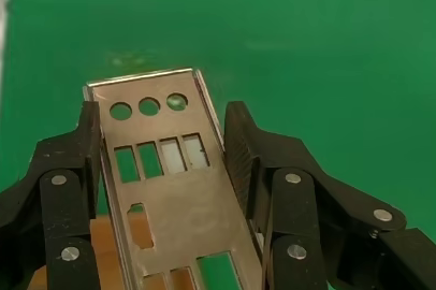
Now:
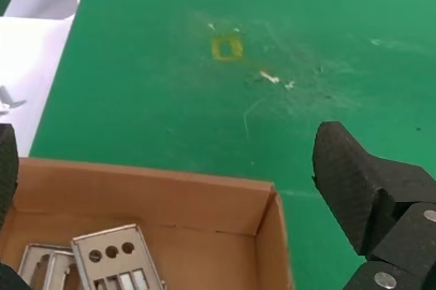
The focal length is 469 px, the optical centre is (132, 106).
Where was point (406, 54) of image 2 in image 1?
[279, 52]
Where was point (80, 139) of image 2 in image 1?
hidden
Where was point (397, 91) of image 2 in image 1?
[274, 89]
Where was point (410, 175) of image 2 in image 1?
on the gripper
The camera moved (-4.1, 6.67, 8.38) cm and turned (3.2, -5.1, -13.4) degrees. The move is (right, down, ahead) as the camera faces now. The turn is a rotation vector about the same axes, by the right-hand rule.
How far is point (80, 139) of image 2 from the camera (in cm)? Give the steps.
Match in image 1: hidden, so can't triangulate
Depth by eye ≈ 39.1 cm
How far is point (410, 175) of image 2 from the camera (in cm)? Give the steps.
Match in image 1: it moves with the camera, so can't triangulate
Depth by eye ≈ 12.0 cm
